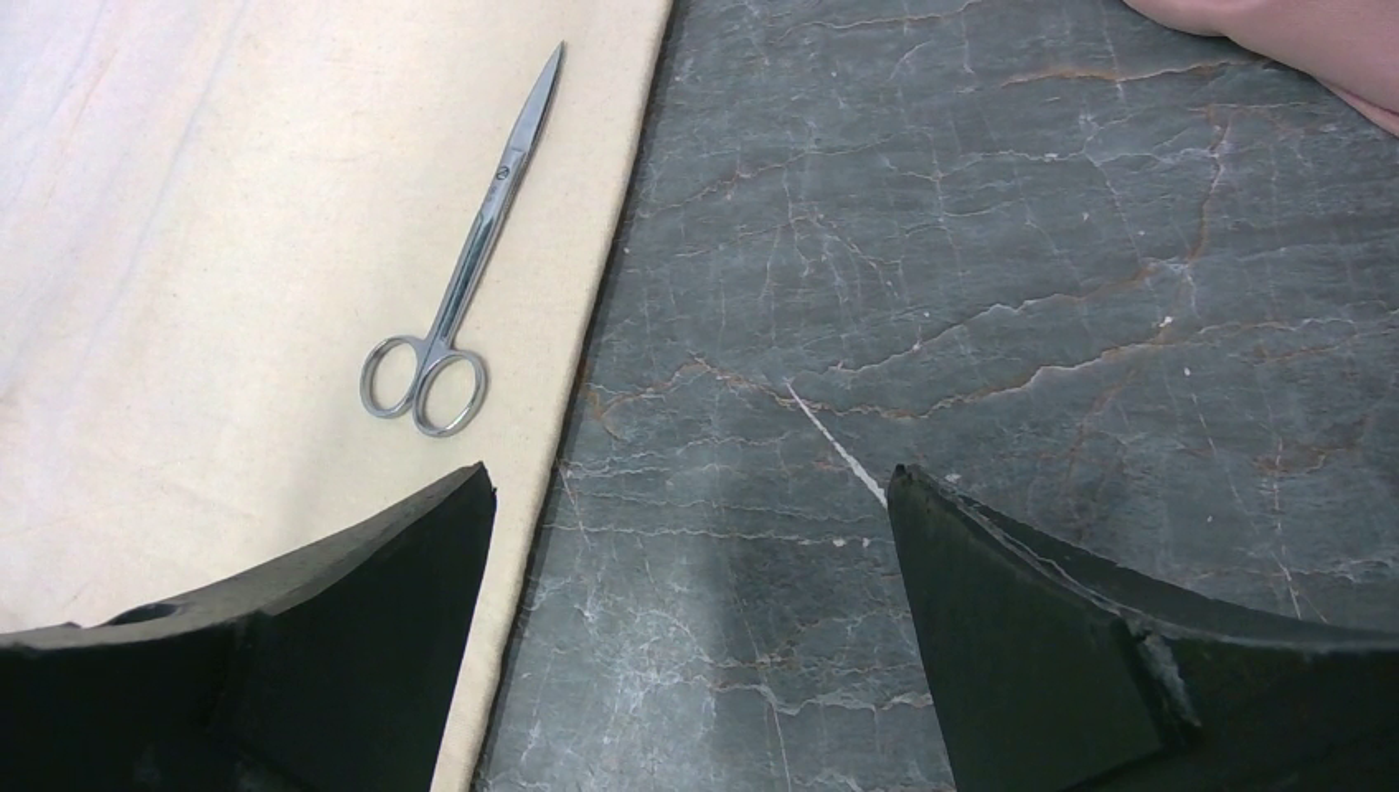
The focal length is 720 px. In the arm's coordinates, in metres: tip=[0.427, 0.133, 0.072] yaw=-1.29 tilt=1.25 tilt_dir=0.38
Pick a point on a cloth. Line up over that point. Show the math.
Cloth: at (254, 144)
Where the gripper would land: (755, 525)
Offset right in the image ≈ -0.229 m
Offset up in the image ≈ 0.187 m
Image right, in the arm's axes = (cos(yaw), sin(yaw)) = (cos(-1.29), sin(-1.29)) = (0.277, -0.961)
Image up, in the arm's axes = (-sin(yaw), cos(yaw)) = (0.961, 0.277)
Move = offset right * image right + offset up * image up = -0.229 * (0.277, -0.961) + 0.187 * (0.961, 0.277) = (0.116, 0.272) m
Goal = tip + move = (0.427, 0.133) + (0.116, 0.272) = (0.543, 0.405) m
Length of the move = sqrt(0.116^2 + 0.272^2) = 0.296 m
Already lined up (within 0.02 m)? 0.296 >= 0.02, so no
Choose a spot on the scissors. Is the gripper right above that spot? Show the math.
Scissors: at (434, 350)
Where the gripper would land: (755, 525)
Offset right in the image ≈ -0.115 m
Offset up in the image ≈ 0.069 m
Image right, in the arm's axes = (cos(yaw), sin(yaw)) = (cos(-1.29), sin(-1.29)) = (0.277, -0.961)
Image up, in the arm's axes = (-sin(yaw), cos(yaw)) = (0.961, 0.277)
Move = offset right * image right + offset up * image up = -0.115 * (0.277, -0.961) + 0.069 * (0.961, 0.277) = (0.034, 0.130) m
Goal = tip + move = (0.427, 0.133) + (0.034, 0.130) = (0.461, 0.263) m
Length of the move = sqrt(0.034^2 + 0.130^2) = 0.134 m
Lined up (within 0.02 m)? 0.134 >= 0.02, so no
